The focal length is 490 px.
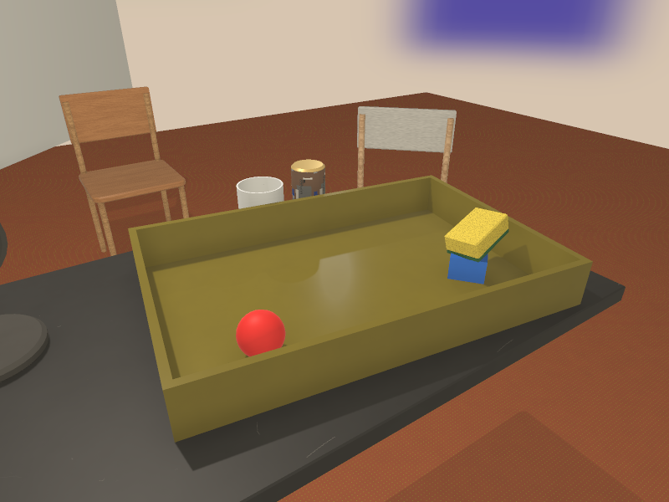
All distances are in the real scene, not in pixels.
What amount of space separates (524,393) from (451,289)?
48.34 inches

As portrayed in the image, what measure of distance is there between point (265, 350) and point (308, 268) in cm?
24.7

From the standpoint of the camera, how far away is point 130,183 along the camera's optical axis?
238.0cm

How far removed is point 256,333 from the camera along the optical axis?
59.0 centimetres

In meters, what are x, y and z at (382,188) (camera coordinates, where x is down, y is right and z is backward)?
(-0.124, 0.096, -0.966)

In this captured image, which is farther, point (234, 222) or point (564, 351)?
point (564, 351)

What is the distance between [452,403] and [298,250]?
113.1 centimetres

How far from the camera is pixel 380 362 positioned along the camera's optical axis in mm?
600

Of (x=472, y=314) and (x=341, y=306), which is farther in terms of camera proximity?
(x=341, y=306)

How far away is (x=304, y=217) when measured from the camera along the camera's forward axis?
0.918 metres

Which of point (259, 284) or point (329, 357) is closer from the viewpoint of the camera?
point (329, 357)

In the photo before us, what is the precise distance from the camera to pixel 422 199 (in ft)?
3.356

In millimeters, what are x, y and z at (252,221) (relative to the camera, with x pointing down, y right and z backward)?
(-54, -147, -875)

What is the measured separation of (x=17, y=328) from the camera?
65.7 cm

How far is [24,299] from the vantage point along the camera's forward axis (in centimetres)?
74.7

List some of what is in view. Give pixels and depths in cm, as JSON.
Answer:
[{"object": "sponge", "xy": [477, 234], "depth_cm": 75.8}, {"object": "block", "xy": [467, 269], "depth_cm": 77.8}]

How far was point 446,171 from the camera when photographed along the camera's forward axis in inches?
84.96

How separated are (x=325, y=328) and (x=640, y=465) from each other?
1.396m
